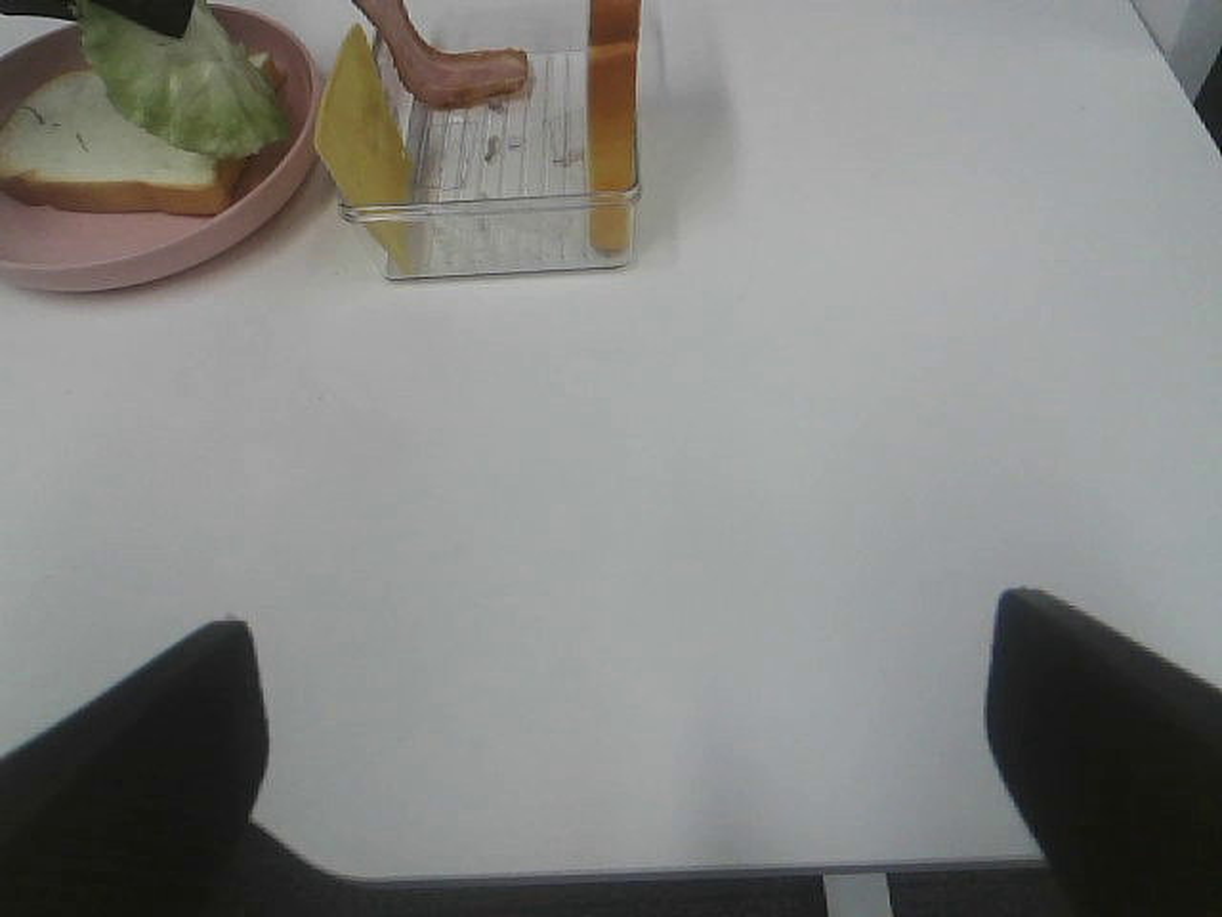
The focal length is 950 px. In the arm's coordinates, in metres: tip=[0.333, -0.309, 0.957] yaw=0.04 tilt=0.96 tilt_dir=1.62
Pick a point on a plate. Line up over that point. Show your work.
Plate: pixel (289, 172)
Spot straight below the gripper: (601, 915)
Error right in the picture ≈ -0.150 m
Error up in the picture ≈ 0.322 m
Picture right, in the arm's axes = (cos(yaw), sin(yaw)) = (cos(0.04), sin(0.04)) = (0.999, 0.040)
Picture up, in the arm's axes = (-sin(yaw), cos(yaw)) = (-0.040, 0.999)
Move = error right * picture right + error up * picture up = -0.150 * (0.999, 0.040) + 0.322 * (-0.040, 0.999) = (-0.163, 0.316) m
Target = tip + move = (0.333, -0.309) + (-0.163, 0.316) = (0.170, 0.007) m
Length of the move = sqrt((-0.163)^2 + 0.316^2) = 0.356 m
Already lined up (within 0.02 m)? 0.356 >= 0.02, so no
